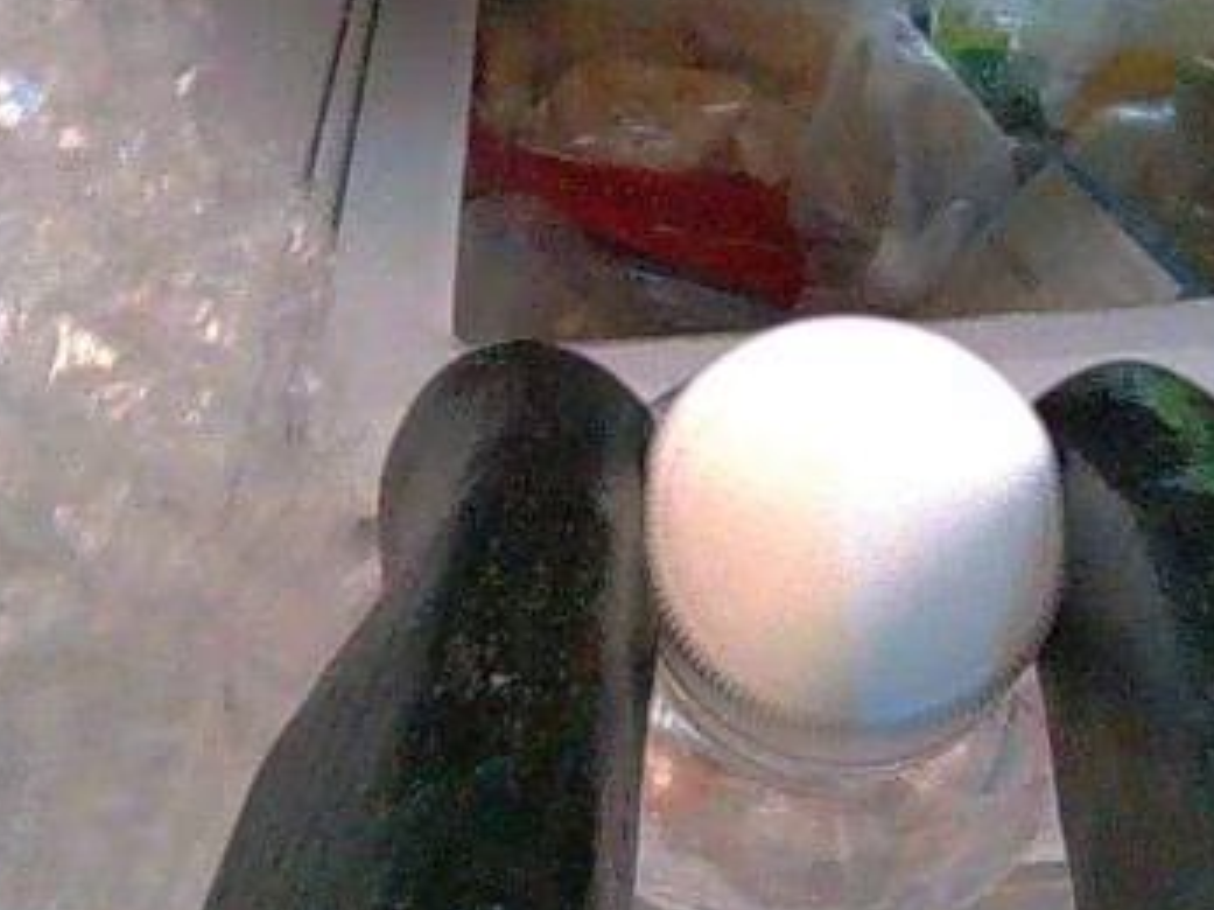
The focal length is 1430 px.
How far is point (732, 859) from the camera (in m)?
0.12
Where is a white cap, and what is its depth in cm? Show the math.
Location: (855, 488)
Edges: (853, 320), (853, 761)
Size in the image = 761 - 320 = 441 px
Real size ~ 2.8 cm
Depth = focal length * real size / size in the image = 1430 * 2.8 / 441 = 9.1 cm
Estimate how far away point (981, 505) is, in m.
0.09
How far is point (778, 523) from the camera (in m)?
0.09
